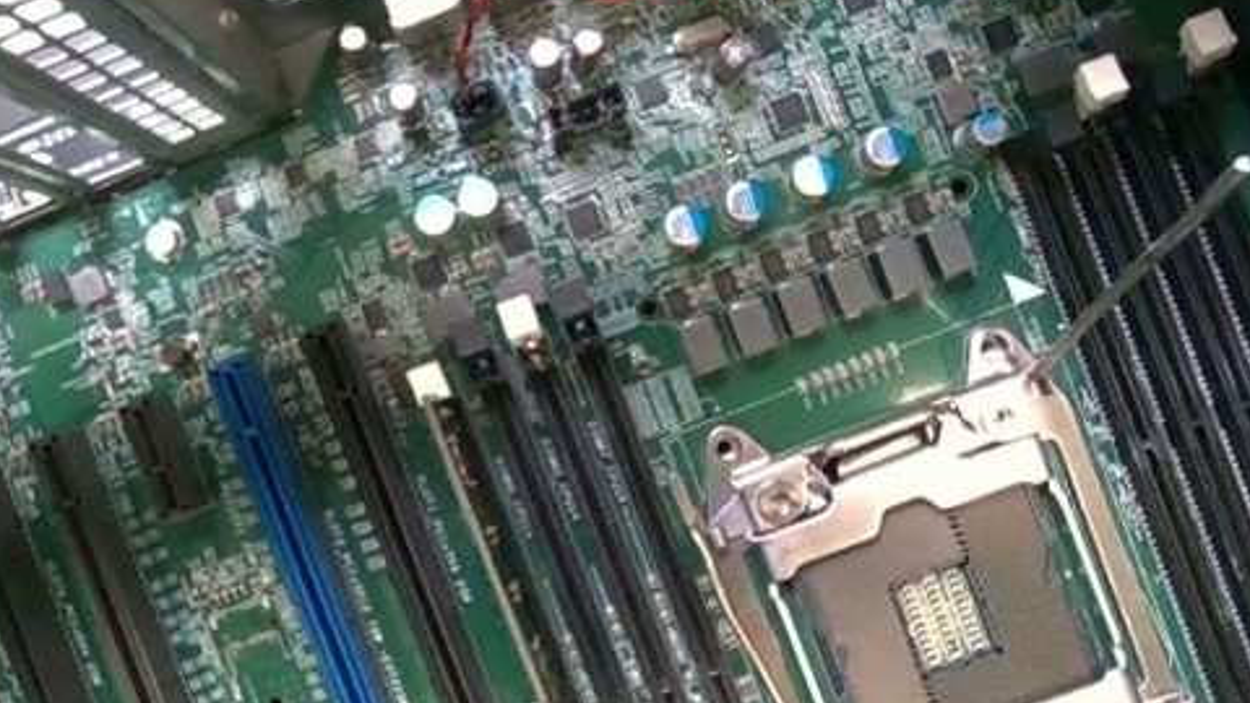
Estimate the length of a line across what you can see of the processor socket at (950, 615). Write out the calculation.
True span ≈ 7.7 cm
Endpoints: (766, 689), (1124, 546)
Span in the image = sqrt((1124 - 766)^2 + (689 - 546)^2) = 386 px
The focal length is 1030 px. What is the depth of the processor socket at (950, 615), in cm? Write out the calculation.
Depth = focal length * true span / span in the image = 1030 * 7.7 / 386 = 20.5 cm
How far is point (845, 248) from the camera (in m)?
0.206
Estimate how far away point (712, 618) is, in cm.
20.9
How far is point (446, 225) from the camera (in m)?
0.203
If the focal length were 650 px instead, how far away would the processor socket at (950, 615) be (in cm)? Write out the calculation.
Depth = focal length * true span / span in the image = 650 * 7.7 / 386 = 13.0 cm
